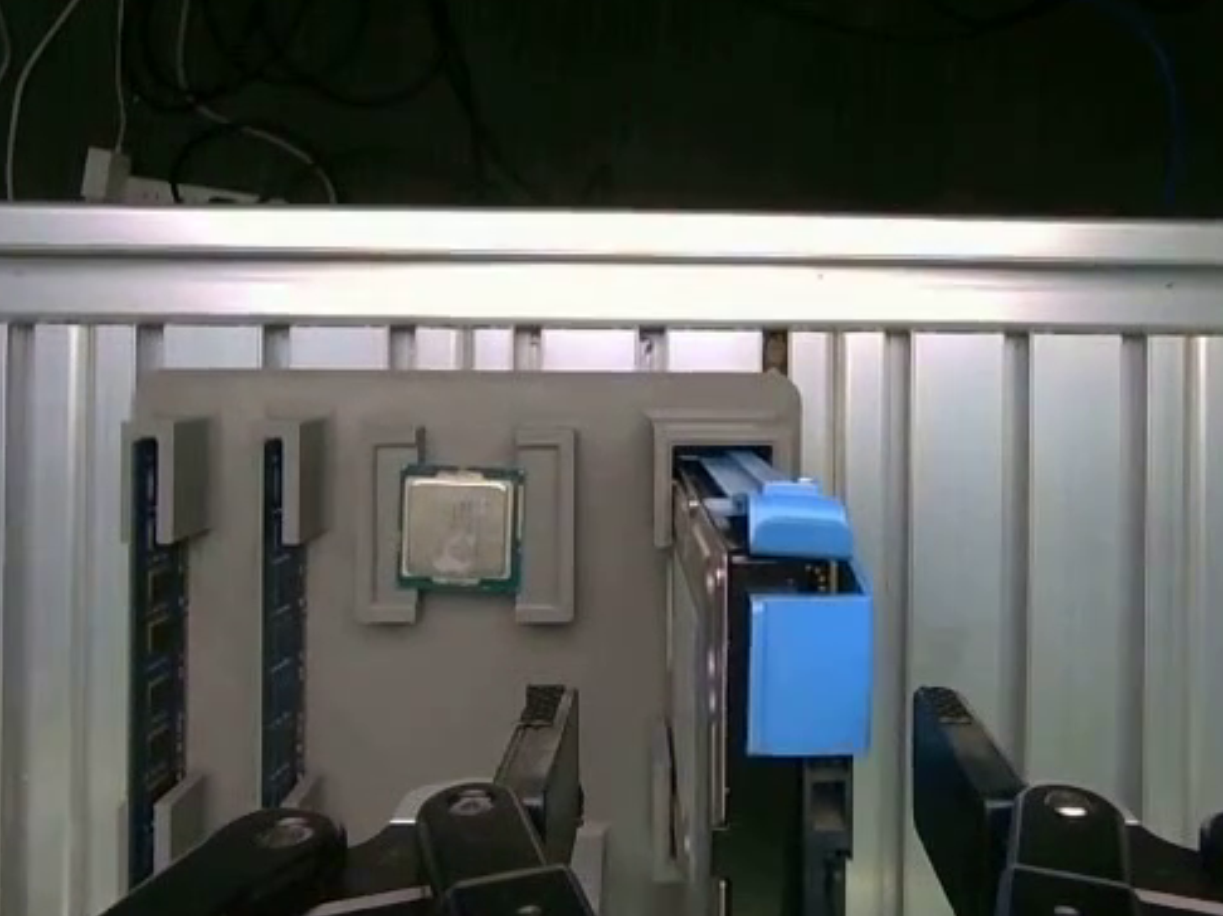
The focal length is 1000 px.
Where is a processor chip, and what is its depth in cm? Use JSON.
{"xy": [459, 512], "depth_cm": 29.7}
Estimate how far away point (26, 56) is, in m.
1.143
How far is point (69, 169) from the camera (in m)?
1.141
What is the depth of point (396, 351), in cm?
31.9
